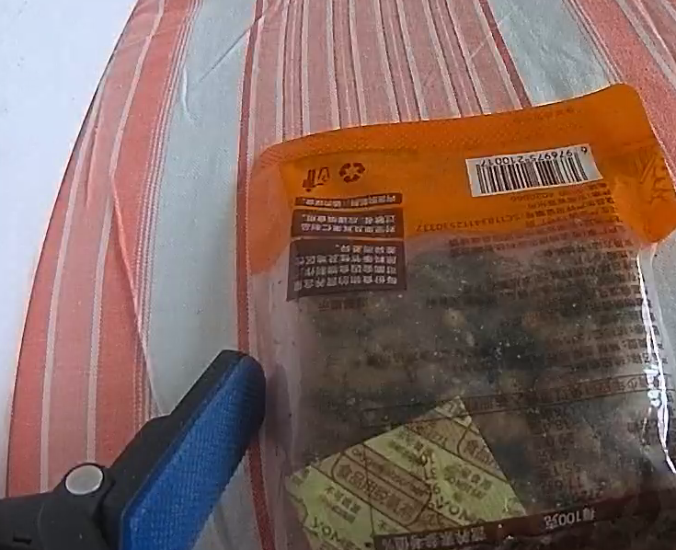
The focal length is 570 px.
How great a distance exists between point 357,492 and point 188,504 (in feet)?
0.10

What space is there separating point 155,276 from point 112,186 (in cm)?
4.2

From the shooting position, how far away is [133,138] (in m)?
0.18

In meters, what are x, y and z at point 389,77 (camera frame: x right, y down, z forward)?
(0.015, -0.061, 0.169)

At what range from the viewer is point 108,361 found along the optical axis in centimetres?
14.5

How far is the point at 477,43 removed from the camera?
169 millimetres

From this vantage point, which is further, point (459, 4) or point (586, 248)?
point (459, 4)

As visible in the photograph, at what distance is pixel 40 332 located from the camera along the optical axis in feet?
0.51

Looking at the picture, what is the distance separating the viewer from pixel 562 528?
3.18 inches

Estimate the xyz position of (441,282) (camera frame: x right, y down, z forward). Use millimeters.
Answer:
(20, 2, 108)

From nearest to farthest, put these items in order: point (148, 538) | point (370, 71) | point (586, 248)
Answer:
point (148, 538) → point (586, 248) → point (370, 71)

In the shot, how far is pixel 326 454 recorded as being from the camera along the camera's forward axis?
97 millimetres

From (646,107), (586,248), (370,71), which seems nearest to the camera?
(586,248)

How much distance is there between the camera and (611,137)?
0.12 m

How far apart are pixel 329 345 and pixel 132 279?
0.249 feet

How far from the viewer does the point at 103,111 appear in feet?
0.64

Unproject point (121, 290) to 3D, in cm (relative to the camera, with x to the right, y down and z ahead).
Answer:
(-6.3, 0.6, 15.5)

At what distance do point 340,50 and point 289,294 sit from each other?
0.10m

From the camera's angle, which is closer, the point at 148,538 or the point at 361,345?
the point at 148,538

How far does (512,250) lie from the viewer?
10.8 cm

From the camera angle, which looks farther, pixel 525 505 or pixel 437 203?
pixel 437 203

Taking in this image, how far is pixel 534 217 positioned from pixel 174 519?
9.1 centimetres

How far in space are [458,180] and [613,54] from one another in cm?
8.3
